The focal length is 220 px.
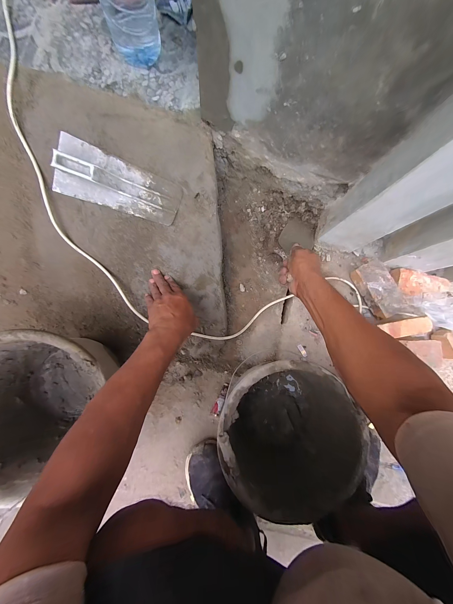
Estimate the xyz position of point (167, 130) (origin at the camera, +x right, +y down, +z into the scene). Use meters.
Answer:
(-0.118, -0.344, 0.433)

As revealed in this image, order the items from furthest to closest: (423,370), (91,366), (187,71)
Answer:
(187,71), (91,366), (423,370)

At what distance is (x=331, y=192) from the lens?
0.539 m

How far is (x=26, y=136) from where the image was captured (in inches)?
16.93

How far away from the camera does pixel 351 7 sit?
242mm

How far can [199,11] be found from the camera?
0.892 feet

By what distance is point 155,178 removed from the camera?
0.453 meters

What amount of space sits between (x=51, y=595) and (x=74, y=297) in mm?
483

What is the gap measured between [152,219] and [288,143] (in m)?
0.317

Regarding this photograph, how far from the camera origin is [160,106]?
0.422 m

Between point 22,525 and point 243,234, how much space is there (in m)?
0.630

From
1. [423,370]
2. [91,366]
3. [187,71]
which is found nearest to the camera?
[423,370]

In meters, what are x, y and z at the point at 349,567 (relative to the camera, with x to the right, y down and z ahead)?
(0.134, 0.290, 0.236)

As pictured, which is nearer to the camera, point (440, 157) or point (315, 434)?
point (440, 157)

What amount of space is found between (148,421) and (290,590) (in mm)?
405

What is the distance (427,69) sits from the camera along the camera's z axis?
0.274 metres

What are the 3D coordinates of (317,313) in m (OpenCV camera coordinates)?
(0.168, 0.021, 0.400)

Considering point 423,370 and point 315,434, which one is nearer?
point 423,370

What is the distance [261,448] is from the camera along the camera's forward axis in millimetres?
533

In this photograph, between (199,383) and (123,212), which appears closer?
(123,212)

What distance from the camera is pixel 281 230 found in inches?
25.00

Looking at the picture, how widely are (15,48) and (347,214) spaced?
720 millimetres

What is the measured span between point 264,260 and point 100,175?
0.426 meters
